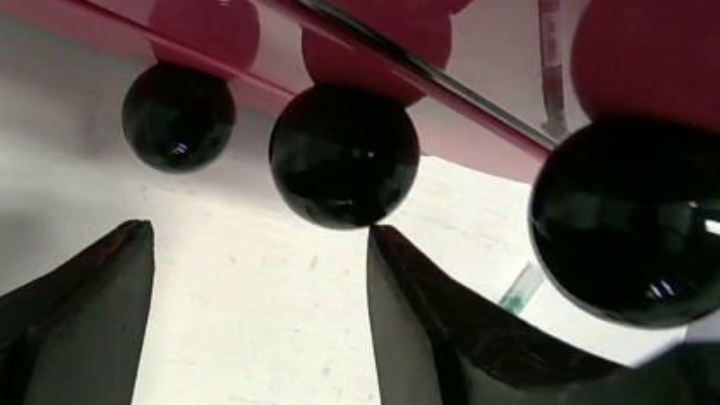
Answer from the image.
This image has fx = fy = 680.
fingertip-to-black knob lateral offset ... Right: 1.7 cm.
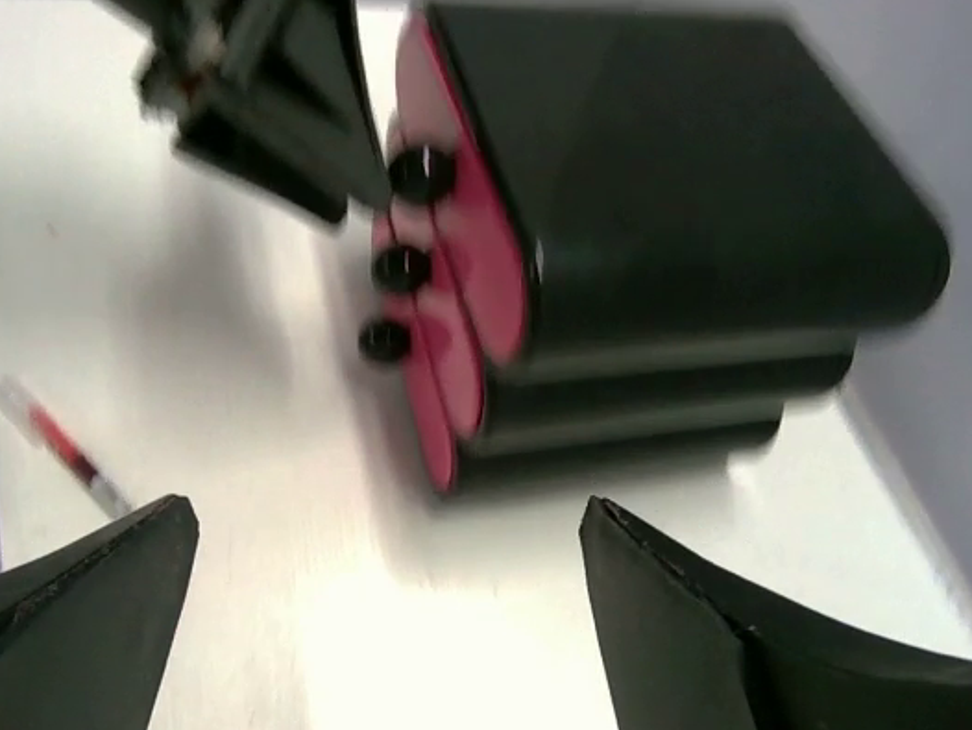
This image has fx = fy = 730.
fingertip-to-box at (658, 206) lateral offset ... Right: 9.6 cm.
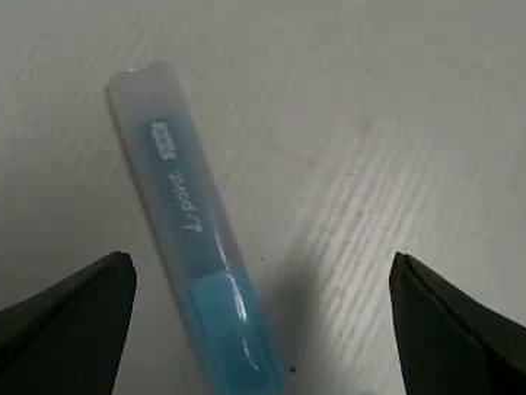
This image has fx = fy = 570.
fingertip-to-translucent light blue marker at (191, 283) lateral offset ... Left: 2.4 cm.
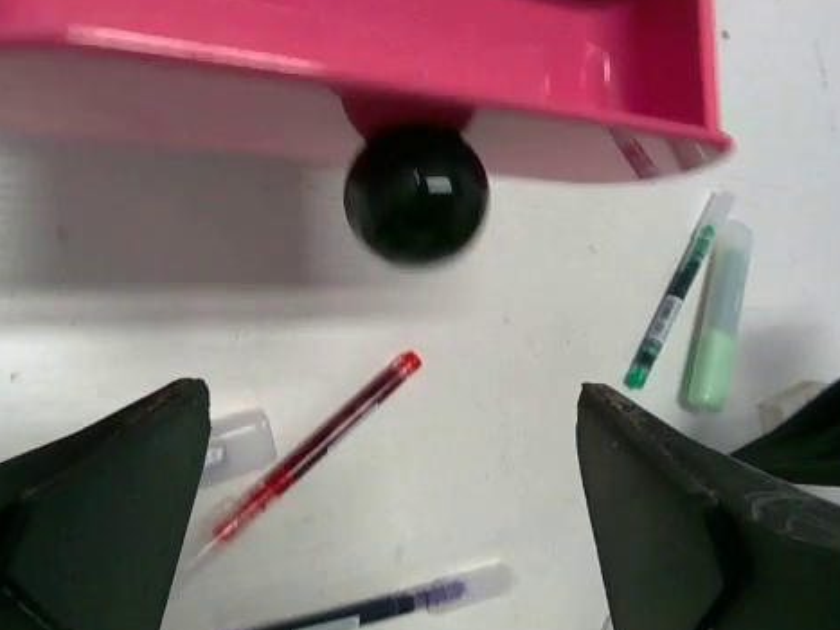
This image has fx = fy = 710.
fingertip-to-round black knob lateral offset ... Right: 0.6 cm.
